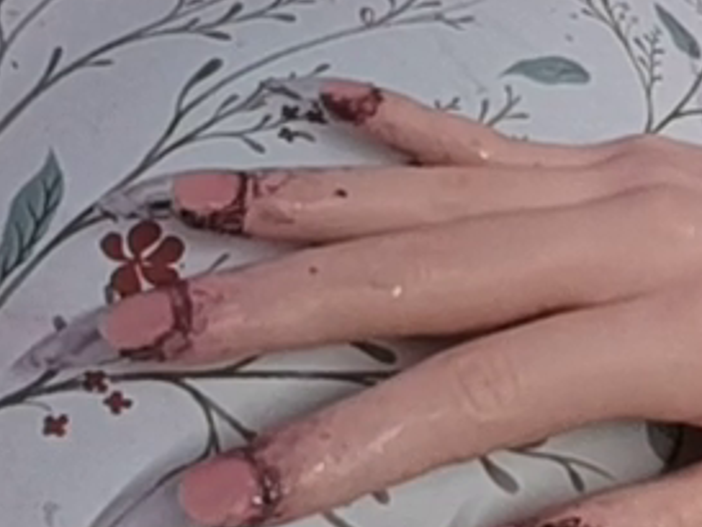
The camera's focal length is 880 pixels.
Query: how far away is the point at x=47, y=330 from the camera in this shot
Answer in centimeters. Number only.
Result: 13.6
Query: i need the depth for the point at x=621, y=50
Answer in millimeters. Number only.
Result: 227
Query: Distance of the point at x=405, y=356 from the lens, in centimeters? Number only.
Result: 15.1
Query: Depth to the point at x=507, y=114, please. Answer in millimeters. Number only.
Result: 197
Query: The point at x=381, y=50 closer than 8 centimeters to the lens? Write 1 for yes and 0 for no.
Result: 0
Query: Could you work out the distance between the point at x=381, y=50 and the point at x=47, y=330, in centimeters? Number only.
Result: 10.2
